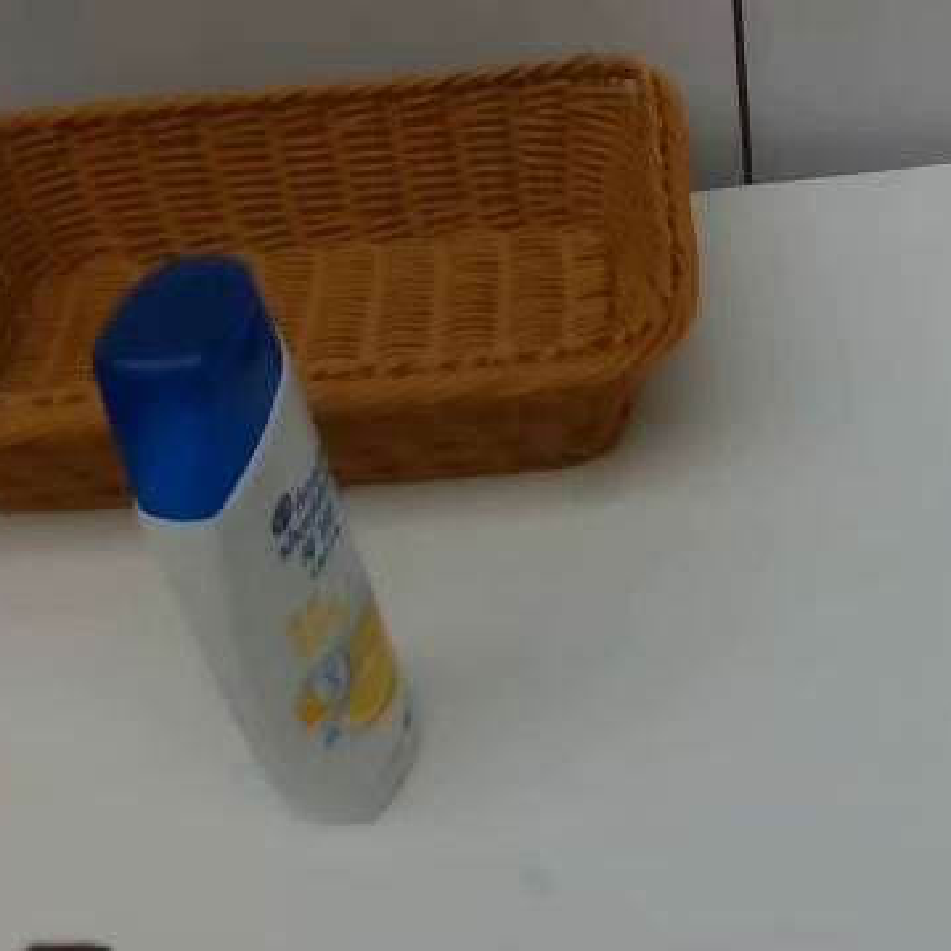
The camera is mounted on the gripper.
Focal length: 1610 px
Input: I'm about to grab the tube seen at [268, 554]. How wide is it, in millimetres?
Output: 46 mm
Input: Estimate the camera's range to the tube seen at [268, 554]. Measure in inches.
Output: 15.4 in
